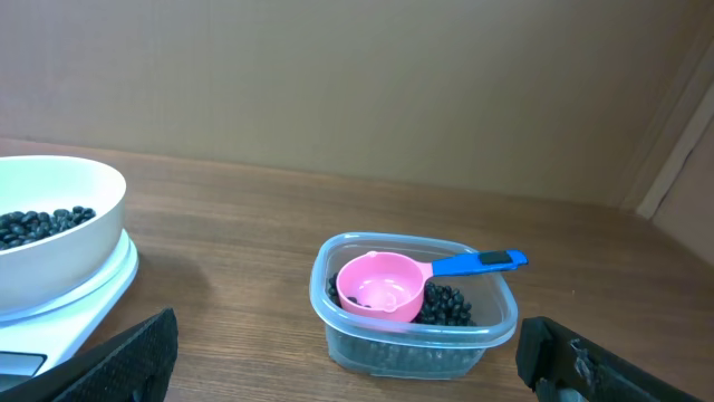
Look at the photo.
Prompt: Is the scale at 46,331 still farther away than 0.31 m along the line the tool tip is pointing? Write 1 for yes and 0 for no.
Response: 0

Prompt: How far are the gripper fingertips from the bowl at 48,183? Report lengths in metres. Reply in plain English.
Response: About 0.387 m straight-line.

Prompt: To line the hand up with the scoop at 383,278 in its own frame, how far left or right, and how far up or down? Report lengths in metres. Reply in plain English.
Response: To line the gripper up with the scoop at 383,278 in its own frame, it should move 0.025 m right and 0.126 m down.

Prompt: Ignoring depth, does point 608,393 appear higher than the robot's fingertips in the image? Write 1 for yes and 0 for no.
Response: 0.

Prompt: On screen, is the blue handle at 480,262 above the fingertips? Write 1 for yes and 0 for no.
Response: 1.

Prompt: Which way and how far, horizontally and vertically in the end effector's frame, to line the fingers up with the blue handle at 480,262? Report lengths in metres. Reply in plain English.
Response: The sideways and vertical offset from the gripper's axis to the blue handle at 480,262 is 0.105 m right and 0.102 m down.

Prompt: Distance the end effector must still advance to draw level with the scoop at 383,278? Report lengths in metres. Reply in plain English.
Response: Looks like 0.193 m.

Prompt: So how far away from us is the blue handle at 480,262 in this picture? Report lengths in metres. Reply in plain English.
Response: The camera is 0.302 m from the blue handle at 480,262.

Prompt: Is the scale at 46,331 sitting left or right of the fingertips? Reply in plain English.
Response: My answer: left.

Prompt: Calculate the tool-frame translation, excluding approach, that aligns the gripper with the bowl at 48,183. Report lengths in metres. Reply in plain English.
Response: The in-plane displacement from the gripper axis to the bowl at 48,183 amounts to 0.294 m left and 0.057 m down.

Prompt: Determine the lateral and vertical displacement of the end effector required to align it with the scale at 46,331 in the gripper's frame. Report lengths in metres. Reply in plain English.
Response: The in-plane displacement from the gripper axis to the scale at 46,331 amounts to 0.226 m left and 0.125 m down.

